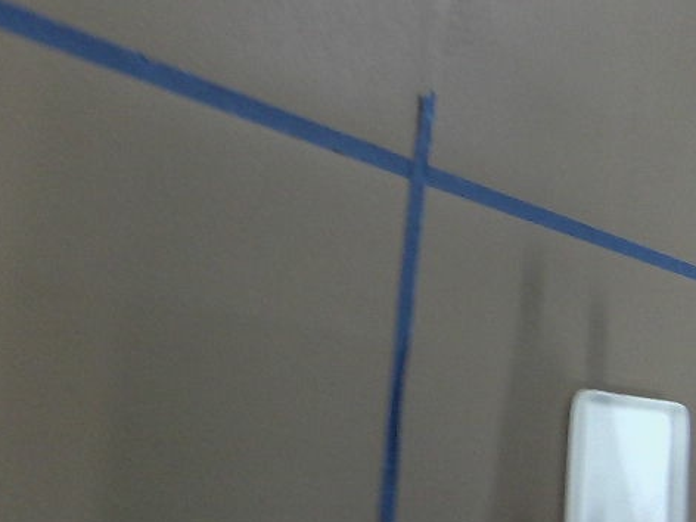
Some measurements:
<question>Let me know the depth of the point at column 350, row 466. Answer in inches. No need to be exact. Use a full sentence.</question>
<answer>The distance from the camera to the point at column 350, row 466 is 12 in.</answer>
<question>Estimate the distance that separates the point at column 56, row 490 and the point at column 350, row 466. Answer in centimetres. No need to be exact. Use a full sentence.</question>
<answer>The point at column 56, row 490 and the point at column 350, row 466 sit about 12 cm from each other.</answer>
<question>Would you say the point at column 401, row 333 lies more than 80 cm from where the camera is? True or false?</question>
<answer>False.</answer>
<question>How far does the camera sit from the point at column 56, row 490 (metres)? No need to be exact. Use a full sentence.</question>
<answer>The camera sees the point at column 56, row 490 at a depth of 0.24 m.</answer>
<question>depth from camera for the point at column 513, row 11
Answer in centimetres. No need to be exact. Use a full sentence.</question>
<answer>In camera coordinates, the point at column 513, row 11 has a depth of 38 cm.</answer>
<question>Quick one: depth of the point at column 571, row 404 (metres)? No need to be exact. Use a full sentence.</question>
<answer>In this image, the depth of the point at column 571, row 404 is roughly 0.39 m.</answer>
